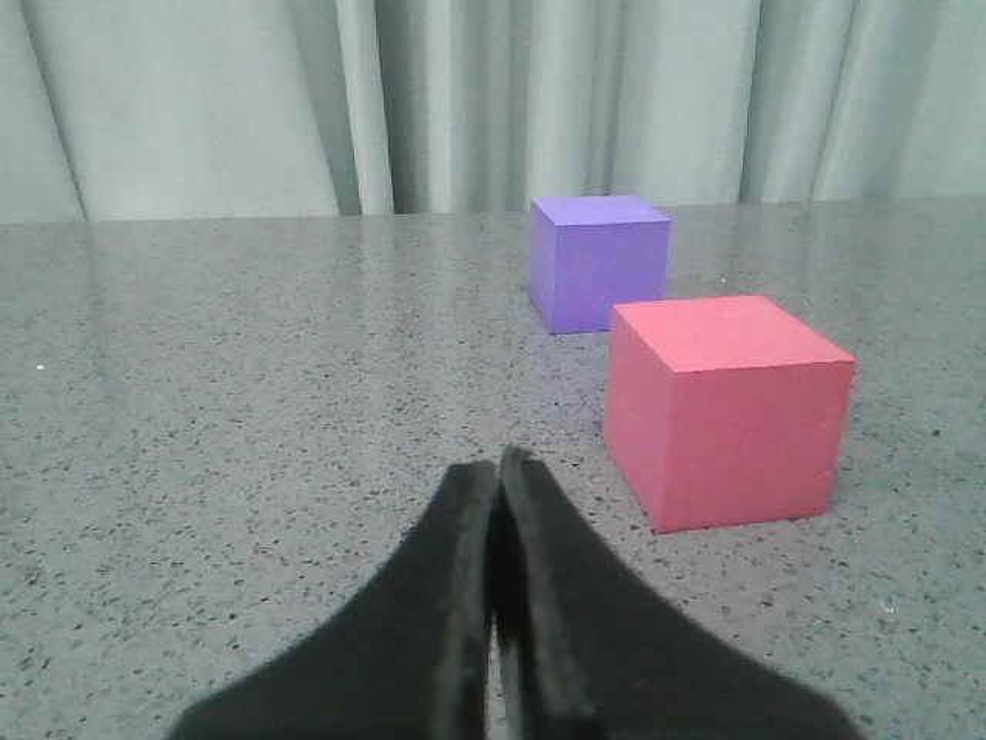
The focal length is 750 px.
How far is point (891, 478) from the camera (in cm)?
27.9
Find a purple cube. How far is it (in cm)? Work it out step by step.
Pixel: (601, 247)
Edge pixels: (530, 264), (666, 264)
Span in pixels = 666 − 530 = 136 px
Physical span ≈ 7.7 cm
Distance from the camera = focal length × physical span ÷ span in pixels = 750 × 7.7 ÷ 136 = 42.5 cm
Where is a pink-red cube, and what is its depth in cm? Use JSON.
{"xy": [727, 393], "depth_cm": 23.3}
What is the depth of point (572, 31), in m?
0.610
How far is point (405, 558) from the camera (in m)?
0.088
